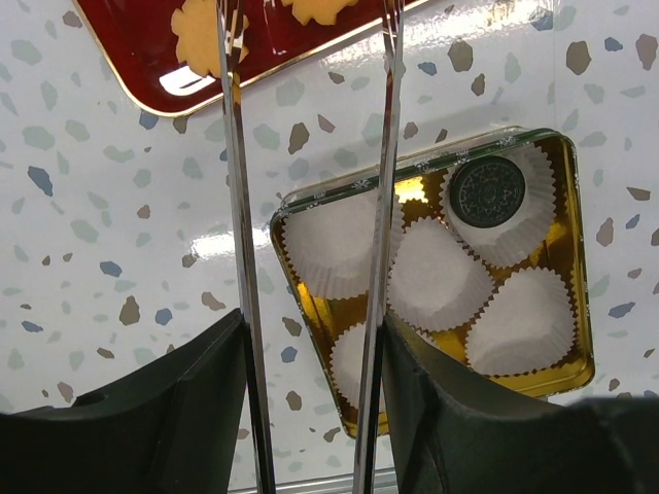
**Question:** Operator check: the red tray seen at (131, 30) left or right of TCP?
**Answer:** Left.

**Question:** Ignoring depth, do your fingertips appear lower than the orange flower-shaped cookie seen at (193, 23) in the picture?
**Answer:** Yes.

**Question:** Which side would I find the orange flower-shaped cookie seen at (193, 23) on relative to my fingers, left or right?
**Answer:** Left.

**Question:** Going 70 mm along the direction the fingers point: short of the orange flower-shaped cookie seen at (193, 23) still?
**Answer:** Yes.

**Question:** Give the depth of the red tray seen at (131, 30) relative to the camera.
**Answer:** About 233 mm.

